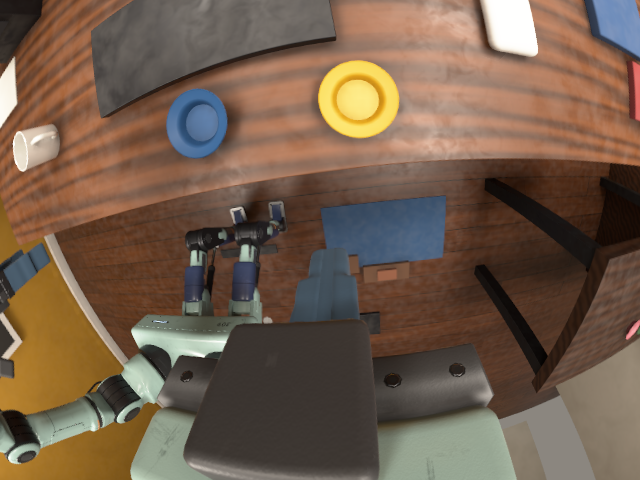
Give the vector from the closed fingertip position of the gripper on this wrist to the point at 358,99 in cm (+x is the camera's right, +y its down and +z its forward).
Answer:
(4.3, -19.9, 15.0)

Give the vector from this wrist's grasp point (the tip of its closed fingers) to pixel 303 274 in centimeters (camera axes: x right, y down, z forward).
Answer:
(-9.5, 16.7, 124.3)

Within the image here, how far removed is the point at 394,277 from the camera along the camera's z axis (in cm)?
130.8

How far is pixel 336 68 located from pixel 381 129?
95mm

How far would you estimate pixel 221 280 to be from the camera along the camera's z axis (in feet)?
4.800

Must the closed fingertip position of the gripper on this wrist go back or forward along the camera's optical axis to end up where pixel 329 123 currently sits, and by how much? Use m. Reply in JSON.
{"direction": "forward", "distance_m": 0.148}

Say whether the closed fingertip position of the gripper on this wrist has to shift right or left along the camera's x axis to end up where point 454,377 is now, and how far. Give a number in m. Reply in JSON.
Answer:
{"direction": "right", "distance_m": 0.028}

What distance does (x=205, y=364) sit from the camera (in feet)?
0.236

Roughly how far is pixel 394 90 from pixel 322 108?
93 millimetres

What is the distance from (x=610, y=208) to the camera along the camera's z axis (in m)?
0.971

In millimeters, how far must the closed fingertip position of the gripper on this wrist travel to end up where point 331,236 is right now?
1117

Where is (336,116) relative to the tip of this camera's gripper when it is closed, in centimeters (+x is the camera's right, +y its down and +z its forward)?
(1.3, -17.2, 14.9)

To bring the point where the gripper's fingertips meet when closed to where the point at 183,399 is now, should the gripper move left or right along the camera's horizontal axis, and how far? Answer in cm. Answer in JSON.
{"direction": "left", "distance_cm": 4.7}

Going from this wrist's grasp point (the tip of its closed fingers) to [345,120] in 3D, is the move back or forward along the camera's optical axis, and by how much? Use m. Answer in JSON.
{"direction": "forward", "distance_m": 0.154}

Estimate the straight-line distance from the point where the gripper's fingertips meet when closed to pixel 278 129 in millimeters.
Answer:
254

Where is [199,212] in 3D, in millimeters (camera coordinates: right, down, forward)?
(-626, -143, 1272)

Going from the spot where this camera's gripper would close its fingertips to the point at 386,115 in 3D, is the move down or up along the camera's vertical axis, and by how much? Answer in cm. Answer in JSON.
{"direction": "up", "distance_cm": 17.3}

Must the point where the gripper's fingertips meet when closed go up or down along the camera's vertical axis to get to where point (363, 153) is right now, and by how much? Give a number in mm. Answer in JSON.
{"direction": "up", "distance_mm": 135}

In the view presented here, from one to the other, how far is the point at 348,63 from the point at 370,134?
0.095 m

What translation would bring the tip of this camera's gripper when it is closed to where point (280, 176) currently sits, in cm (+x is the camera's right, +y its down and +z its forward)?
(-6.4, -10.8, 21.1)
